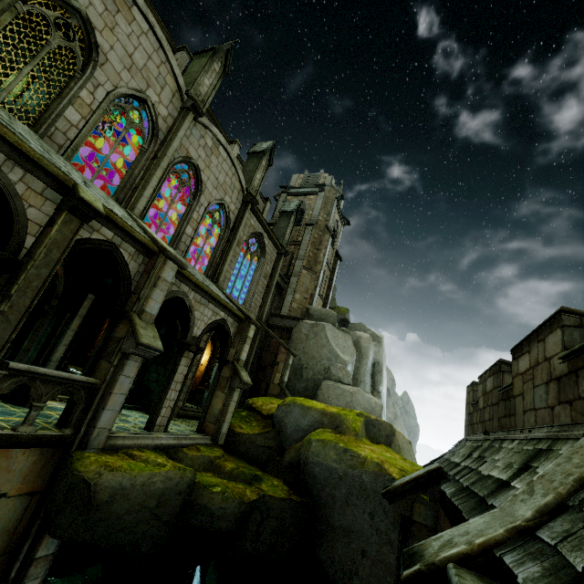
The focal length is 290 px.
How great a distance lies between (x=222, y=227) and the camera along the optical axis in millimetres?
17141

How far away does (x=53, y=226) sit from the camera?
6.45 metres

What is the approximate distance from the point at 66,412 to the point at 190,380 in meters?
8.32

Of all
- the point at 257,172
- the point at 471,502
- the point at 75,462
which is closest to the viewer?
the point at 471,502

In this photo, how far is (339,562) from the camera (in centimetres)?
902

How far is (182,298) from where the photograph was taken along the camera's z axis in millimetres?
10750

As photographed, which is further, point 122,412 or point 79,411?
point 122,412

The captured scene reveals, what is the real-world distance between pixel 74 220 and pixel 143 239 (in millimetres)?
2017

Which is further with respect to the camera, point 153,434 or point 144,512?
point 153,434

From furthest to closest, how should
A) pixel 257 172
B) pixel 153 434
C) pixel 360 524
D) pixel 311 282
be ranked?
pixel 311 282
pixel 257 172
pixel 153 434
pixel 360 524

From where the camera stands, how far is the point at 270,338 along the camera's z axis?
23281mm

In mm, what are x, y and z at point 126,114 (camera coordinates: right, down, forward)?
(-6328, -6781, 11156)

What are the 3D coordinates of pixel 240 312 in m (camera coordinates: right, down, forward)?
(-2.50, 1.00, 14.18)

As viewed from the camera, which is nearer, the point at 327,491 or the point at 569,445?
the point at 569,445

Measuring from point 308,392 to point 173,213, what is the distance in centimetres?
1558

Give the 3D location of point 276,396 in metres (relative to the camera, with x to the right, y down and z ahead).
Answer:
(-0.94, 6.53, 18.25)

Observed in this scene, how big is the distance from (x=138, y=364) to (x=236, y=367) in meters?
5.47

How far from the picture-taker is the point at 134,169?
11.5 metres

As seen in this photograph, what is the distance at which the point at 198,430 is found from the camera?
12.5 m

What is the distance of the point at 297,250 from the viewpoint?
88.7ft

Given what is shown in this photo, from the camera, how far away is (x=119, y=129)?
23141 millimetres

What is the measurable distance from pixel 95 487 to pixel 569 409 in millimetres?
9069

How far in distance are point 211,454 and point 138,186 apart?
10.7m
